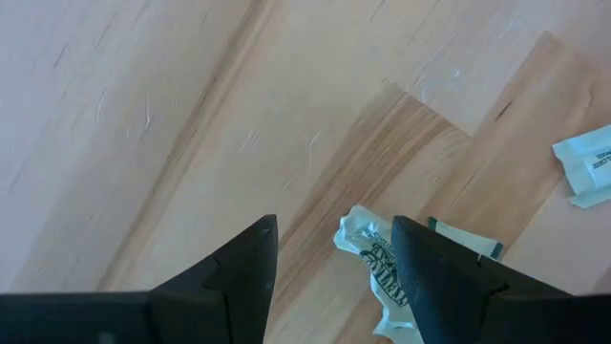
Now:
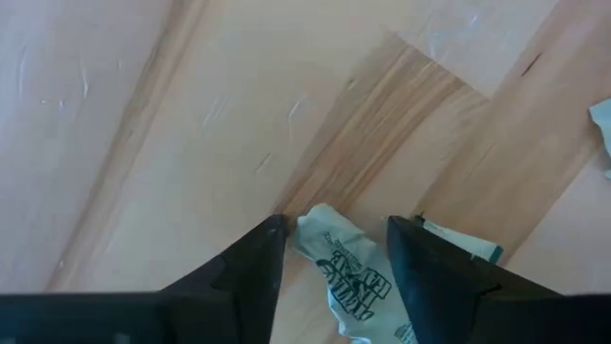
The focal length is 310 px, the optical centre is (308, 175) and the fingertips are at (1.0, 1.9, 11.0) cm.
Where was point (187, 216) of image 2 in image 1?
[223, 224]
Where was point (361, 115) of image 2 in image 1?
[367, 146]
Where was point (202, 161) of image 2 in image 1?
[238, 180]
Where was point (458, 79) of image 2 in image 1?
[445, 120]
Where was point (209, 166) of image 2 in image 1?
[243, 184]
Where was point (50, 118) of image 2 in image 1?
[117, 143]
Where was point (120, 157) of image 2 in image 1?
[170, 175]
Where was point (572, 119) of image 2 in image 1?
[539, 156]
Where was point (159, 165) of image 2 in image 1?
[202, 183]
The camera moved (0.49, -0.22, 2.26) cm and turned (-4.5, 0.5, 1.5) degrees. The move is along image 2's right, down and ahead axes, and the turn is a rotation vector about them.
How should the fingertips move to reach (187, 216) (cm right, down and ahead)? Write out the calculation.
Match in image 1: (223, 224)
Lens distortion: small
With the camera's turn undone = (223, 224) rotated by (4.5, -0.5, -1.5) degrees = (222, 202)
Shift in x = 222 - 187 = 35 px
Pixels from centre = 222 - 308 = -86 px
Depth = (focal length * move right - pixels from centre * move ahead) / shift = (310 * 0.49 - (-86) * 2.26) / 35 = (151.9 - (-194.36)) / 35 = 346.26 / 35 = 9.9 cm
Right of the camera = (x - centre x) * depth / focal length = (187 - 308) * 9.9 / 310 = -3.9 cm
Down from the camera = (y - centre y) * depth / focal length = (216 - 175) * 9.9 / 310 = 1.3 cm
From the fingertips = (right, down, depth) - fingertips = (-3.9, 1.3, 9.9) - (1.0, 1.9, 11.0) = (-4.9, -0.6, -1.1) cm
Between the fingers? maybe
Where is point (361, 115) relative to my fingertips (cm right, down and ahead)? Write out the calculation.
Match in image 1: (367, 146)
Lens distortion: small
With the camera's turn undone = (367, 146) rotated by (4.5, -0.5, -1.5) degrees = (364, 120)
Shift in y = 120 - 115 = 5 px, too small to triangulate
Estimated depth ~ 9.9 cm
Right of the camera = (x - centre x) * depth / focal length = (361 - 308) * 9.9 / 310 = 1.7 cm
Down from the camera = (y - centre y) * depth / focal length = (115 - 175) * 9.9 / 310 = -1.9 cm
From the fingertips = (right, down, depth) - fingertips = (1.7, -1.9, 9.9) - (1.0, 1.9, 11.0) = (0.7, -3.8, -1.1) cm
Between the fingers? no
